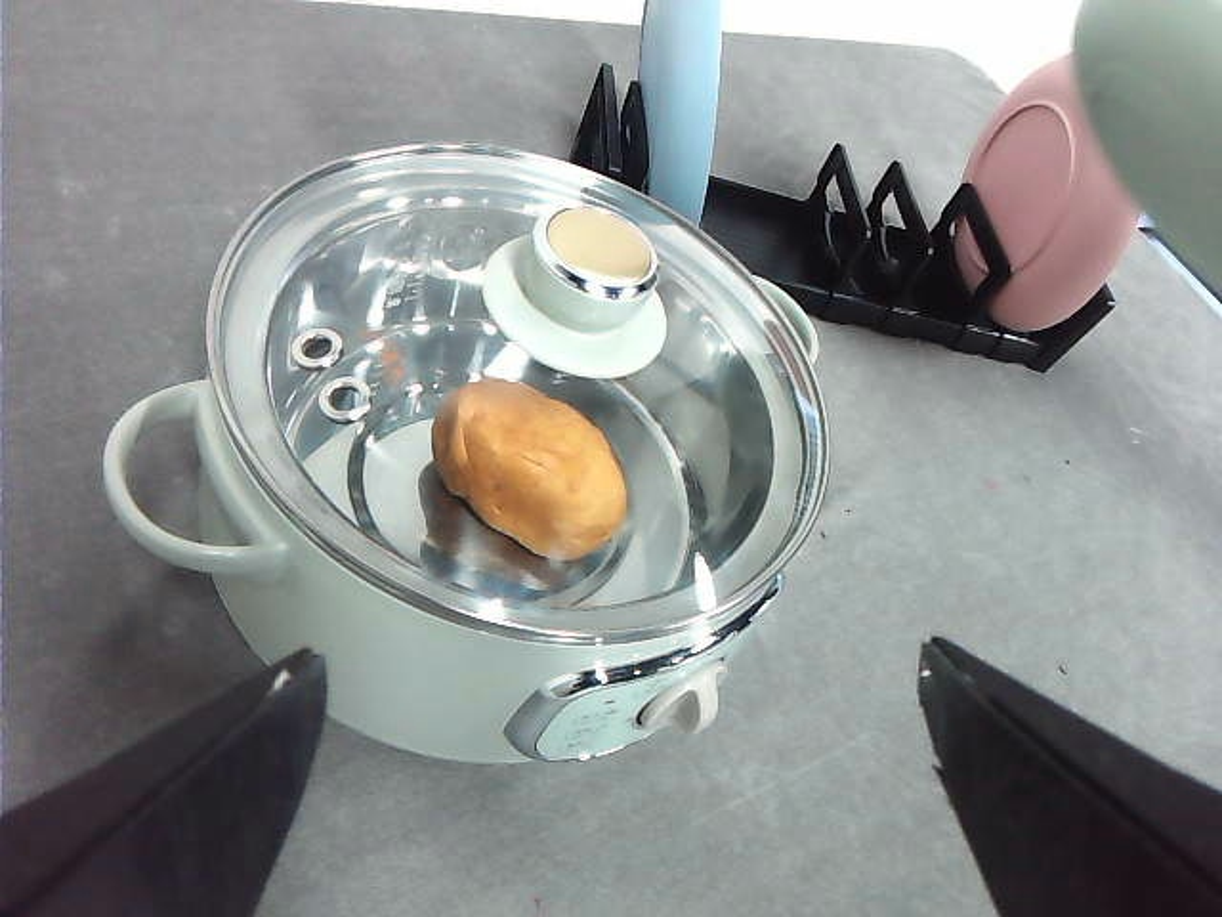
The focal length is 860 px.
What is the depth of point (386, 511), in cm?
38.8
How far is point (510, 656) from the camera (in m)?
0.280
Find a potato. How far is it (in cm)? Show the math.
Location: (520, 453)
Edges: (440, 411), (621, 522)
Apparent size = sqrt((621 - 440)**2 + (522 - 411)**2) = 212 px
True size ~ 9.1 cm
Depth = focal length * true size / apparent size = 860 * 9.1 / 212 = 36.9 cm
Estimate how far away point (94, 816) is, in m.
0.081
